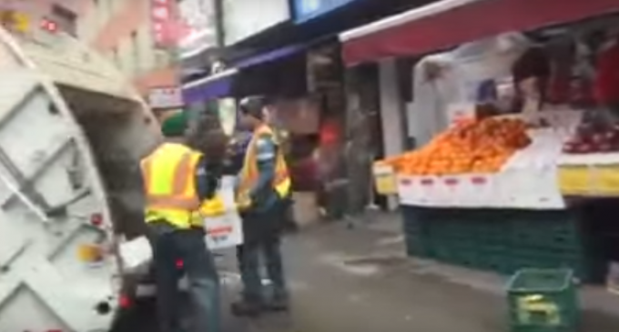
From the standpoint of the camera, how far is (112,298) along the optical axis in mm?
6559

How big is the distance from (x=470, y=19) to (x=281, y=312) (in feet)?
9.55

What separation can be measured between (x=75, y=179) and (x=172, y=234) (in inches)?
41.3

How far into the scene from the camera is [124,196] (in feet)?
31.6

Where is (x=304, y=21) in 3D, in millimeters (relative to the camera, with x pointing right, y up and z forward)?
(-76, 2200, 16922)

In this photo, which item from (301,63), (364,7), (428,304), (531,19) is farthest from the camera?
(301,63)

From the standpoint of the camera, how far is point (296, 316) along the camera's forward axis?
9.14 metres

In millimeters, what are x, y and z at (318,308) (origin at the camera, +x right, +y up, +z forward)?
(73, -1213, 9453)

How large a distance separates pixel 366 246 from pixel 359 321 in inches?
189

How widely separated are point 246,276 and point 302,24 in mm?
8580

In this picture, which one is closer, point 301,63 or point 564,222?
point 564,222

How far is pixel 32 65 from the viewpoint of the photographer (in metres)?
6.68

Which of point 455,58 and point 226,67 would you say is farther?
point 226,67

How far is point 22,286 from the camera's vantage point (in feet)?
21.1

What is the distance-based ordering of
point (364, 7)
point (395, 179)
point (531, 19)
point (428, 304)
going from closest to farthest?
point (531, 19)
point (428, 304)
point (395, 179)
point (364, 7)

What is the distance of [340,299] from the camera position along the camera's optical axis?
980 centimetres

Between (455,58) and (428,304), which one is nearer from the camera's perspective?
(428,304)

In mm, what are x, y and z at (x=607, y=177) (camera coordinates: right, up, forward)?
(2240, -89, 8367)

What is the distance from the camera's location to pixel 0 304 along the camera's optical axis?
641 cm

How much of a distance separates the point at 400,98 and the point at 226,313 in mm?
7415

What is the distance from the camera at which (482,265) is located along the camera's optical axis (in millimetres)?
10352

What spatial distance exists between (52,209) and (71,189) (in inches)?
6.4

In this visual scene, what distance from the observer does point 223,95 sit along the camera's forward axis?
19.2m
